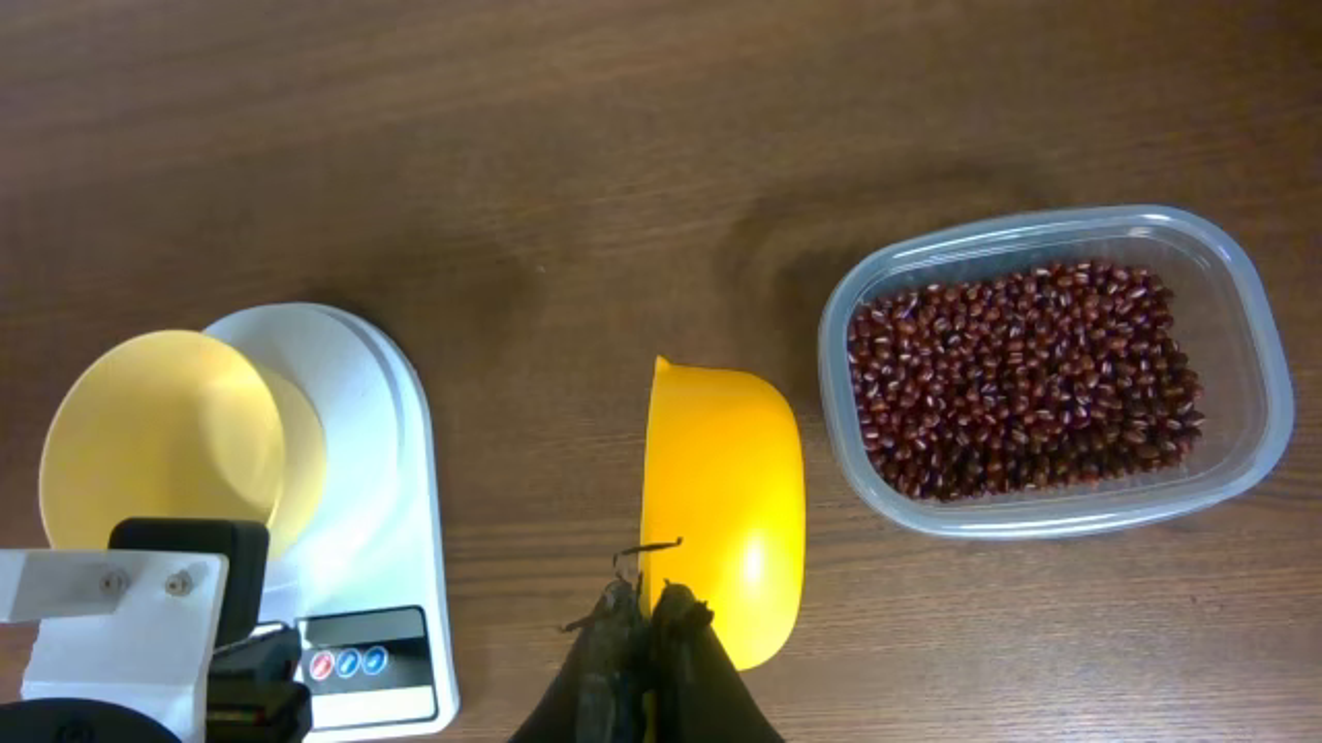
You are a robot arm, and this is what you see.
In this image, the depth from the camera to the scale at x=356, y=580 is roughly 12.9 inches.
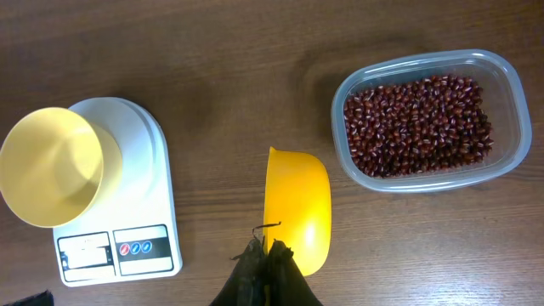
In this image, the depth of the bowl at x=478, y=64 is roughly 9.7 inches.
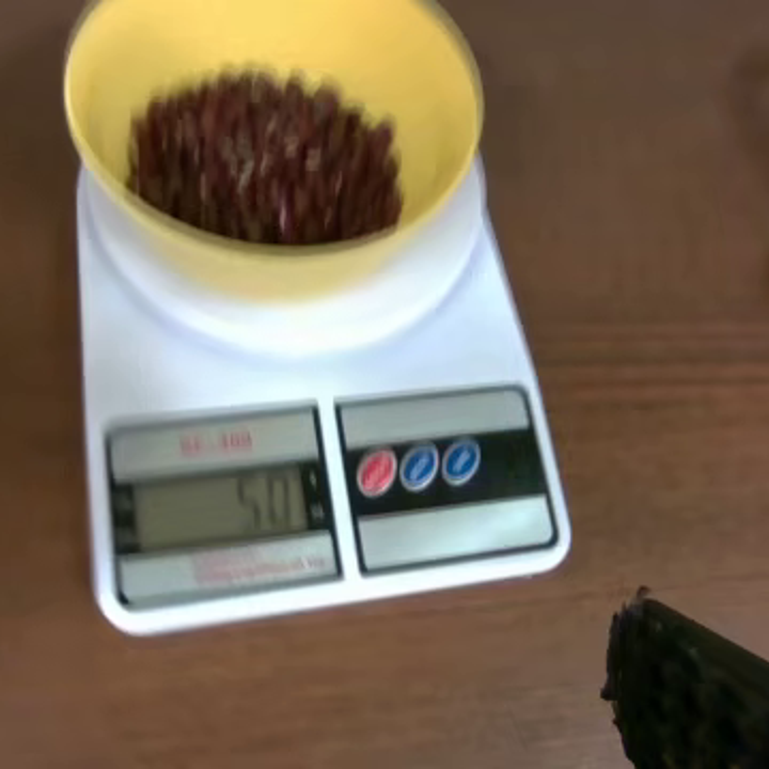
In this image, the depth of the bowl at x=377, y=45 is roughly 9.2 inches.
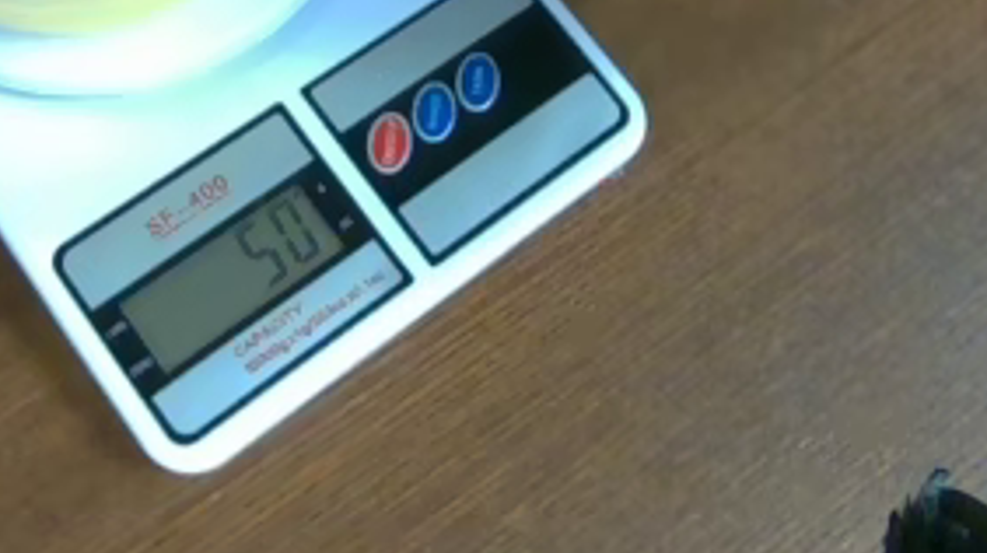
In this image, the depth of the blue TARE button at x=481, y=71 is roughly 11.7 inches.
